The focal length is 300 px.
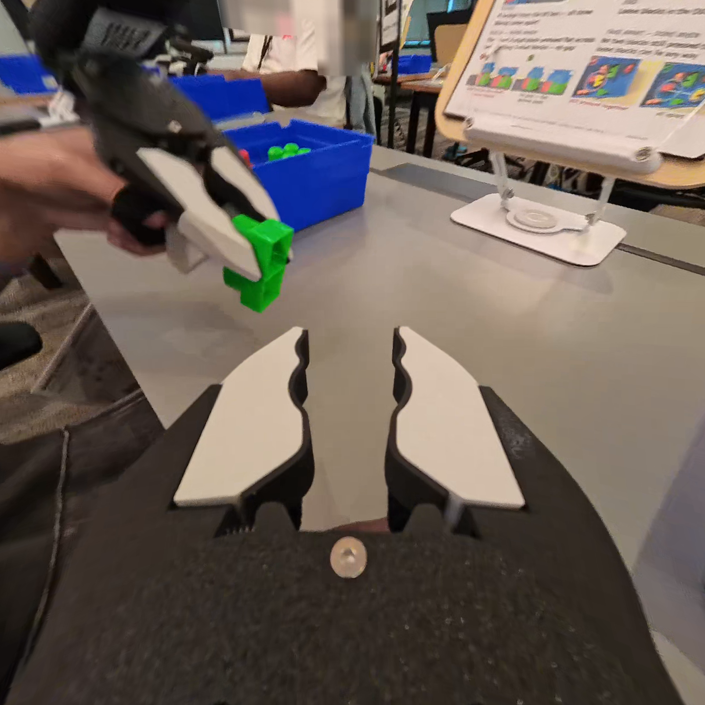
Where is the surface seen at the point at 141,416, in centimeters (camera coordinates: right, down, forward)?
(-23.0, 6.9, 32.1)

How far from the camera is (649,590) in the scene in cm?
16.2

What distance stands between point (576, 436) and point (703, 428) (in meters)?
0.102

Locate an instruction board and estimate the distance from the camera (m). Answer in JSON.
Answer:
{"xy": [591, 76], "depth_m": 0.311}

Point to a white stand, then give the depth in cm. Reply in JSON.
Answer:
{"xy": [534, 225], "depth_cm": 45.4}

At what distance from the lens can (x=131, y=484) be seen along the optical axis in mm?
64

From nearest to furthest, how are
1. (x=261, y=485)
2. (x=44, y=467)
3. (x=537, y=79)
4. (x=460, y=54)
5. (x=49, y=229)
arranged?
(x=261, y=485) → (x=49, y=229) → (x=44, y=467) → (x=537, y=79) → (x=460, y=54)

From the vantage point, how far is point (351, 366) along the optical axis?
27.4 cm

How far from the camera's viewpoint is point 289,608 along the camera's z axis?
43 mm

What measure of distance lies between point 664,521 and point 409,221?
45.3cm

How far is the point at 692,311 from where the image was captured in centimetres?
32.7

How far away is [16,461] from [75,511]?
0.286 ft

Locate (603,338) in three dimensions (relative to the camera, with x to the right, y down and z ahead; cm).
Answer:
(25.4, -1.4, 29.9)

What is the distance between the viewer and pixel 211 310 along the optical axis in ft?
1.085

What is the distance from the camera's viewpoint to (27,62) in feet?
4.026

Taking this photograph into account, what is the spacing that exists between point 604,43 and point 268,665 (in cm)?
51.9

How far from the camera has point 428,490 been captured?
0.217 ft

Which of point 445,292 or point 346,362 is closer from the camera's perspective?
point 346,362

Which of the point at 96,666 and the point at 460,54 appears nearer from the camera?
the point at 96,666
